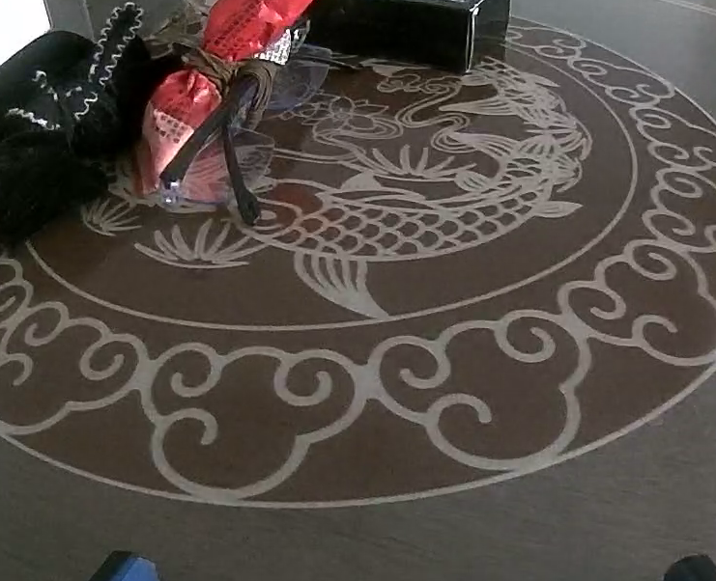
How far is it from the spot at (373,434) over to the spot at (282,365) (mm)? Best guess: 30 mm.
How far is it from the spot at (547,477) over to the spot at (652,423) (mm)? Best guess: 31 mm.
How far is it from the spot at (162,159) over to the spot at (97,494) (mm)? Best guess: 119 mm.
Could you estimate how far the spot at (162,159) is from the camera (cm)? Approximately 19.7 cm.
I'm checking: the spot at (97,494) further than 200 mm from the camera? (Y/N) N
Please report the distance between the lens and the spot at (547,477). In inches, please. Approximately 4.6 in.
